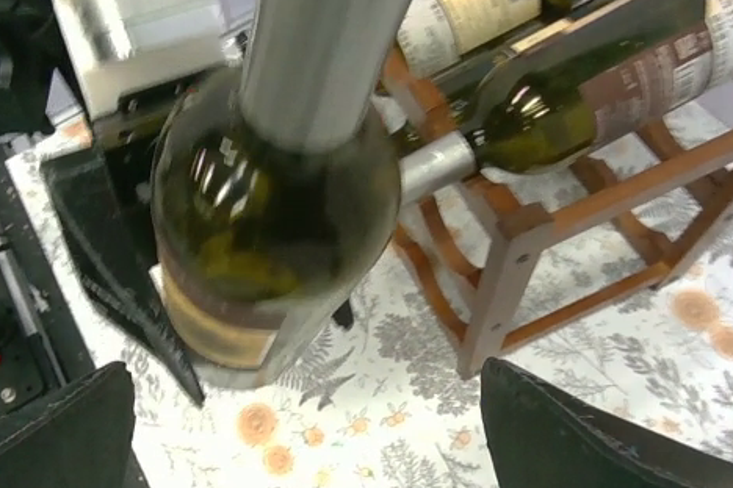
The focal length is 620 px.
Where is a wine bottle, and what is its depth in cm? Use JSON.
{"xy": [276, 179], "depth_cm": 14.7}
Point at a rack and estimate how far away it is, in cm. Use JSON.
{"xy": [522, 230], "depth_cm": 33.4}
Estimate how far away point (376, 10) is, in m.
0.103
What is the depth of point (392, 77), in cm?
42.9
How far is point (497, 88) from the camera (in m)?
0.364
